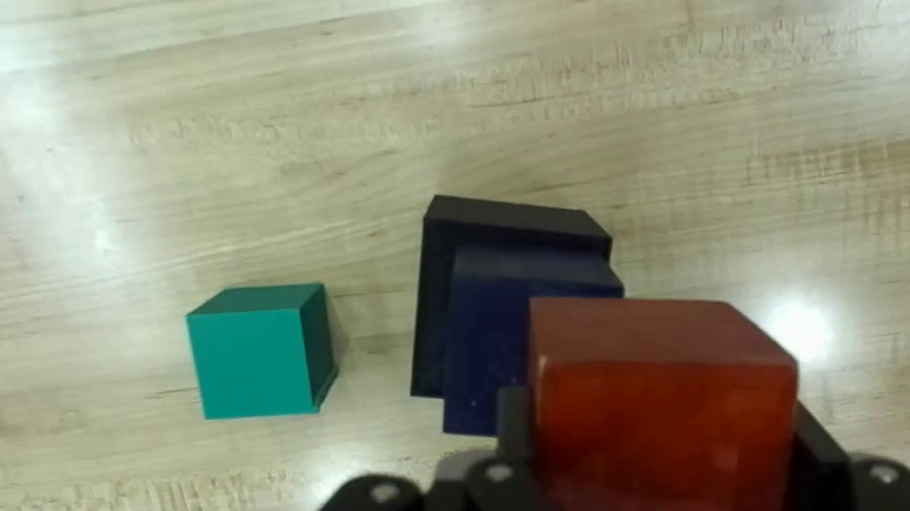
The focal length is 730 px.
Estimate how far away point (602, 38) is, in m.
0.29
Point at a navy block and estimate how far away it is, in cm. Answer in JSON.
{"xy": [488, 337], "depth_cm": 21.0}
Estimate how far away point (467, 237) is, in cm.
24.7
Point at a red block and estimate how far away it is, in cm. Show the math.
Position in the image: (659, 393)
Edge pixels: (533, 439), (790, 446)
Span in pixels = sqrt((790 - 533)**2 + (446 - 439)**2) = 257 px
Physical span ~ 5.0 cm
Depth = focal length * physical span / span in pixels = 730 * 5.0 / 257 = 14.2 cm
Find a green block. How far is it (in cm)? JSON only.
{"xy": [251, 363], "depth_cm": 28.5}
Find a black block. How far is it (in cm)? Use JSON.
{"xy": [516, 215], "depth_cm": 27.5}
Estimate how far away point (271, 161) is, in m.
0.31
